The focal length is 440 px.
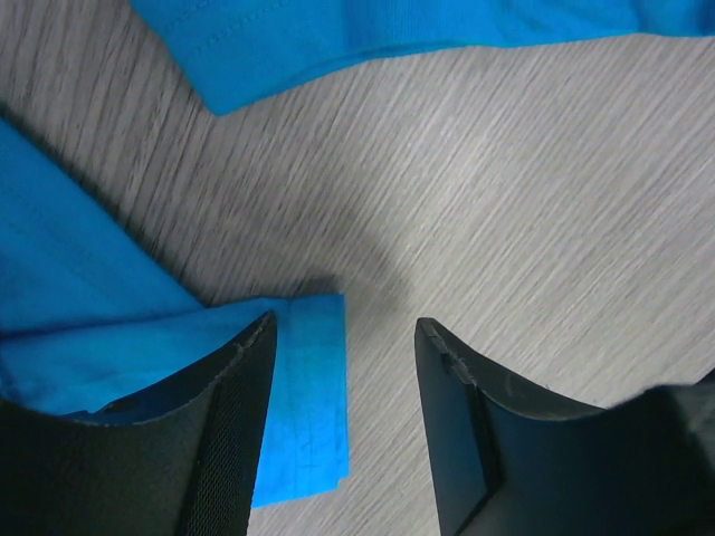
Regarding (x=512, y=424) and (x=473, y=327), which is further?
(x=473, y=327)

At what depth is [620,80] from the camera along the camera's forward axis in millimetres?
132

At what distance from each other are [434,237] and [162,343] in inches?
3.83

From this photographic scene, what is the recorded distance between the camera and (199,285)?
0.139m

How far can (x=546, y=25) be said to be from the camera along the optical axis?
11.1 cm

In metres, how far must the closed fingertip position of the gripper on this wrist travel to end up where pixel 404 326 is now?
0.028

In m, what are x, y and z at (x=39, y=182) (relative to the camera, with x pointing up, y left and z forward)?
(0.022, 0.081, 0.110)

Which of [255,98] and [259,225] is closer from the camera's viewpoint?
[255,98]

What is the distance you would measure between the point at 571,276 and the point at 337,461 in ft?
0.421

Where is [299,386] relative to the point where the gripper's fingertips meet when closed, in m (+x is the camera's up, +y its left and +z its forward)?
(-0.027, 0.019, 0.020)

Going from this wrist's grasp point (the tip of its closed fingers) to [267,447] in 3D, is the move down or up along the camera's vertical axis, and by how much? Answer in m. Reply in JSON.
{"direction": "down", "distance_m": 0.056}

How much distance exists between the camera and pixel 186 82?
0.354ft

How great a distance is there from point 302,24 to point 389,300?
0.093m

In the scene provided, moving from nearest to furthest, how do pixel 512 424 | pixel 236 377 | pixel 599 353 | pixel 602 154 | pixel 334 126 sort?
pixel 512 424
pixel 236 377
pixel 334 126
pixel 602 154
pixel 599 353

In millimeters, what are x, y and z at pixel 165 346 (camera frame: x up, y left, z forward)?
(-25, 64, 146)

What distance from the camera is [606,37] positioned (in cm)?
12.4

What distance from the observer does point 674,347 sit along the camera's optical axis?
213mm

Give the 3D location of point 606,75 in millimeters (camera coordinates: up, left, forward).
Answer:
(59, -74, 130)

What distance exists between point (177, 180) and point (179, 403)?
0.220 feet

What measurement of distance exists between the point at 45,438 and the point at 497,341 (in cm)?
16.8

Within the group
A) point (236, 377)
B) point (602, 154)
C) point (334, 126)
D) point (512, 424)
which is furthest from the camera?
point (602, 154)

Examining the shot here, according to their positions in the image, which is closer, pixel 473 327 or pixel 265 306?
pixel 265 306

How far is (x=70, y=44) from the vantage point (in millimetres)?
98

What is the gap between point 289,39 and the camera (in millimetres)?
103

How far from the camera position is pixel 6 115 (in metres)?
0.103

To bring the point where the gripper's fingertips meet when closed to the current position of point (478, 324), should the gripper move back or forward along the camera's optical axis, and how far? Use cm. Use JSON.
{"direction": "forward", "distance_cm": 2.6}

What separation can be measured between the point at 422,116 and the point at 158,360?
0.116 metres
